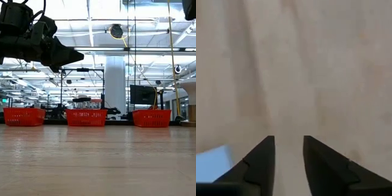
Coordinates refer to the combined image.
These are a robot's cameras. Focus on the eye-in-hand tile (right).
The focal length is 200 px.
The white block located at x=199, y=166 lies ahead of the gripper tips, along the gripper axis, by 59 mm.
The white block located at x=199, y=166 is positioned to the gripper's left.
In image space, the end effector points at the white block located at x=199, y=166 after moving down.
